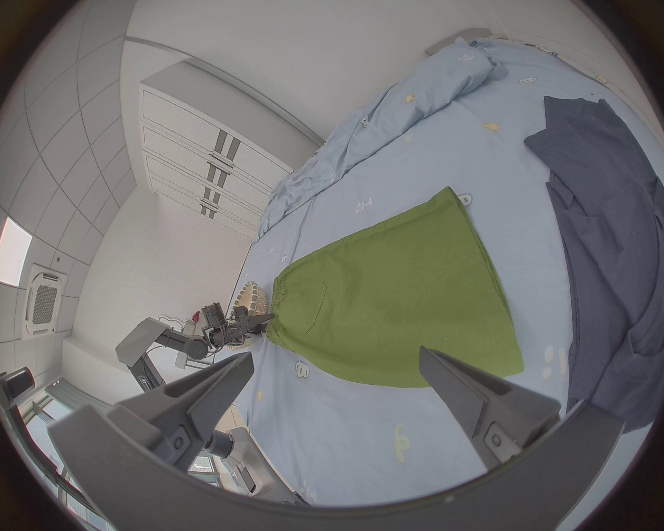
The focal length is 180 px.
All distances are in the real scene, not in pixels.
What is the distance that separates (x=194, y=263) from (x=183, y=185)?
1.399 meters

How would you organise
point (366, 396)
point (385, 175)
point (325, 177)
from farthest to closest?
point (325, 177) → point (385, 175) → point (366, 396)

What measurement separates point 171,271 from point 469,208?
3.657 m

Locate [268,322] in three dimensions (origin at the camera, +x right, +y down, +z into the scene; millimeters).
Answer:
(-179, 159, 485)

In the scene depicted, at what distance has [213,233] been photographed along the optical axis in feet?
7.625

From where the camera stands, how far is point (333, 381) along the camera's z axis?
28.3 centimetres

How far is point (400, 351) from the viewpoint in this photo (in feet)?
0.689

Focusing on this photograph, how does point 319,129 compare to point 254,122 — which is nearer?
point 254,122

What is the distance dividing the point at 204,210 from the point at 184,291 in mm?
1580

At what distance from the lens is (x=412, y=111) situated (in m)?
0.375

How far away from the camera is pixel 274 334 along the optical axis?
43.4cm

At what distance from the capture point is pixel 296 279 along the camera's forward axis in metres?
0.493

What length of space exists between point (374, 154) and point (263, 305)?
2.019 feet

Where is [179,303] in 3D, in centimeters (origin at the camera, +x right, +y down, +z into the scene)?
(-267.2, 65.0, 254.5)

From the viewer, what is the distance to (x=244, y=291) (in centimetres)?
72.6

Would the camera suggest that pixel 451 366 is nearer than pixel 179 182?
Yes

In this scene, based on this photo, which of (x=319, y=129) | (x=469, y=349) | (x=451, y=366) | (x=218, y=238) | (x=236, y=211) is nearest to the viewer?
(x=451, y=366)

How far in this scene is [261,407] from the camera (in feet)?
1.318

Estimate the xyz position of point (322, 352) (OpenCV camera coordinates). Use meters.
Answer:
(-0.015, 0.150, 0.296)

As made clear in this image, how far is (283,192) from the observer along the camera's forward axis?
3.190ft

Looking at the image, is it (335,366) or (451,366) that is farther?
(335,366)

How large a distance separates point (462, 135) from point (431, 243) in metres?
0.263

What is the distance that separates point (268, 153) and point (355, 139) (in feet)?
3.050
